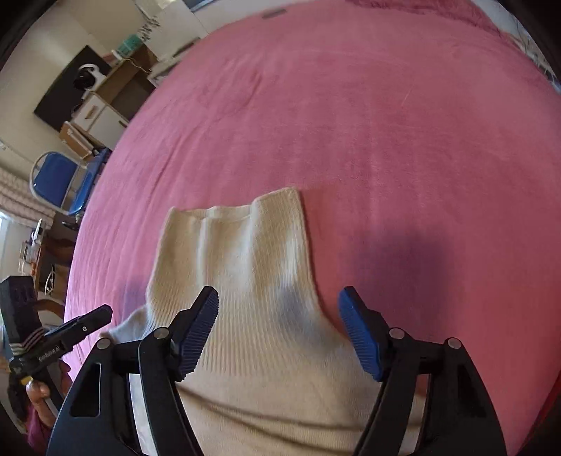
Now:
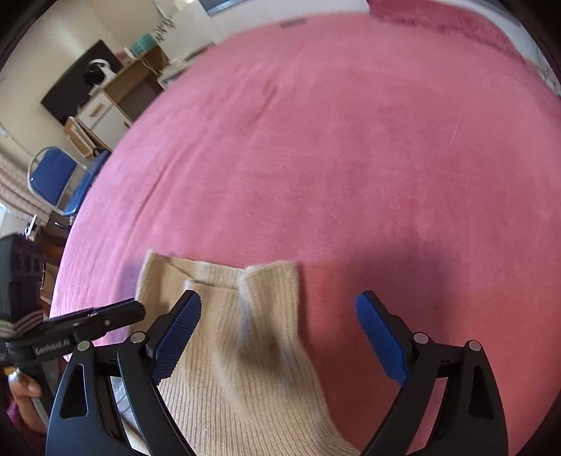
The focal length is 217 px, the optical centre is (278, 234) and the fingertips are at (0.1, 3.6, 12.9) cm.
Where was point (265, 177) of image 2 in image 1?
[256, 144]
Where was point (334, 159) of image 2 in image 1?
[307, 126]
